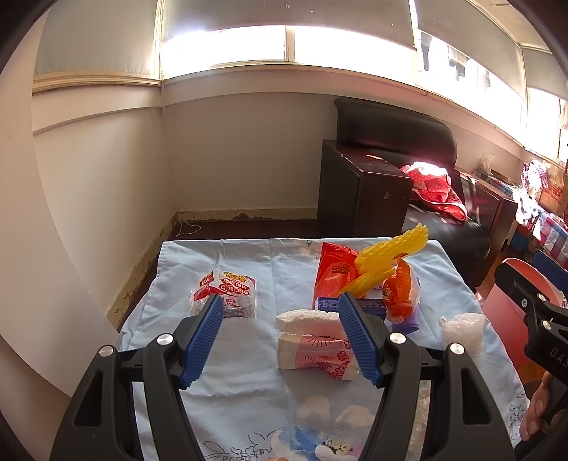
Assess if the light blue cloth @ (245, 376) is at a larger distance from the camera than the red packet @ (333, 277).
Nope

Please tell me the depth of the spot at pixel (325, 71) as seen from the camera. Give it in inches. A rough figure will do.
The image puts the spot at pixel (325, 71) at a depth of 35 inches.

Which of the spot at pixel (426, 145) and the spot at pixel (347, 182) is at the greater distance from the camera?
Measured from the camera, the farther of the spot at pixel (426, 145) and the spot at pixel (347, 182) is the spot at pixel (426, 145).

